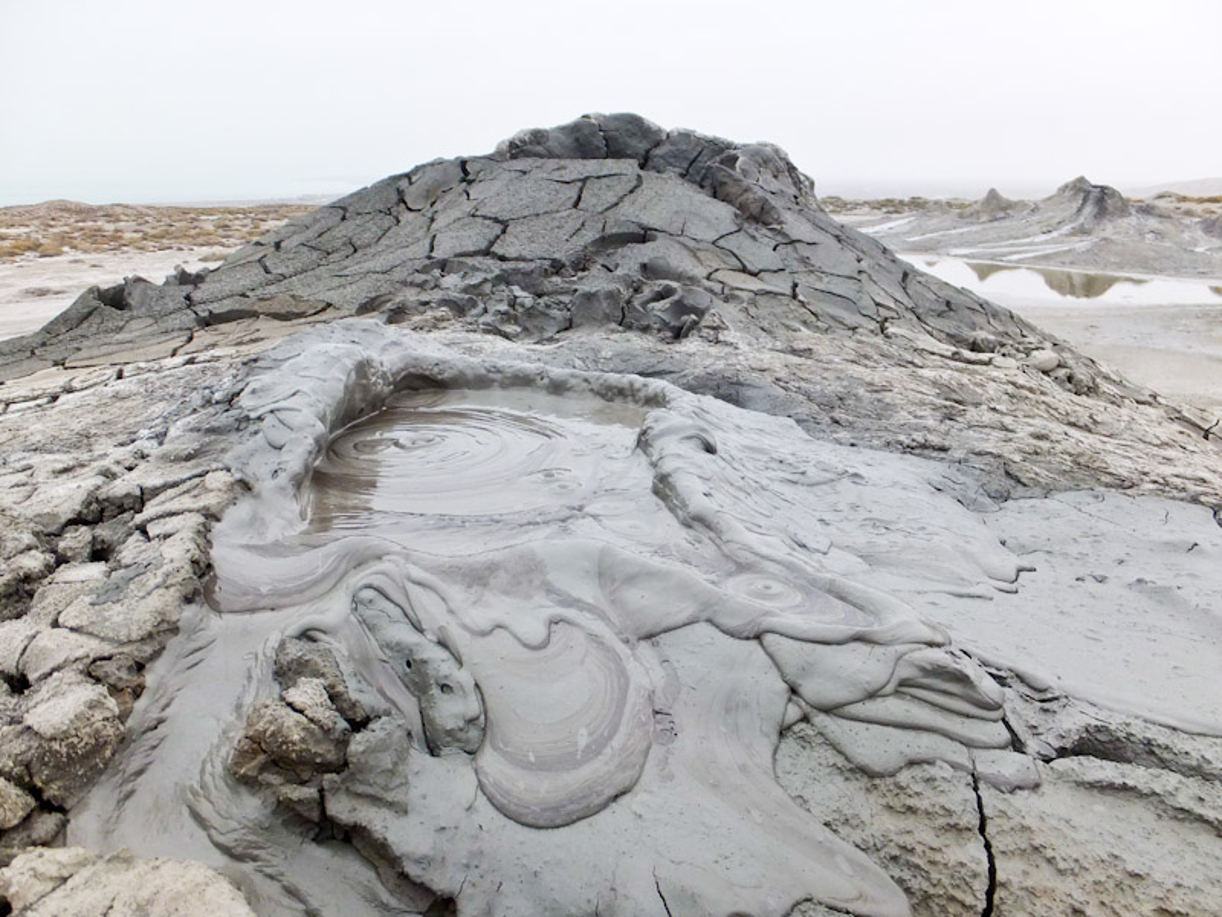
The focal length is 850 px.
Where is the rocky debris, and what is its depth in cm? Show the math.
Position in the image: (300, 729)
Endpoints: (281, 804), (321, 645)
Size in pixels = √((321 - 281)² + (804 - 645)²) = 164 px
Real size ≈ 20.0 cm
Distance from the camera = focal length · real size / size in pixels = 850 · 20.0 / 164 = 103.7 cm
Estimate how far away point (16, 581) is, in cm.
126.2
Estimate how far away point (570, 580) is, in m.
1.295
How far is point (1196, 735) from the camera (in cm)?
111.5
